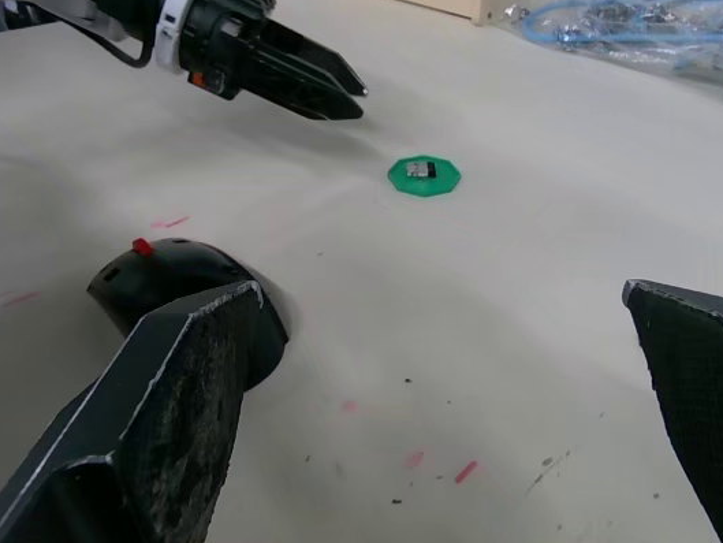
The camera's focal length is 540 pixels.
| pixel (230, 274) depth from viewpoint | 25.0 cm |
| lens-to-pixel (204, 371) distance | 7.7 cm |
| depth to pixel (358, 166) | 37.4 cm |
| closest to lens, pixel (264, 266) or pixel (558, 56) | pixel (264, 266) |
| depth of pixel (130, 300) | 24.1 cm |
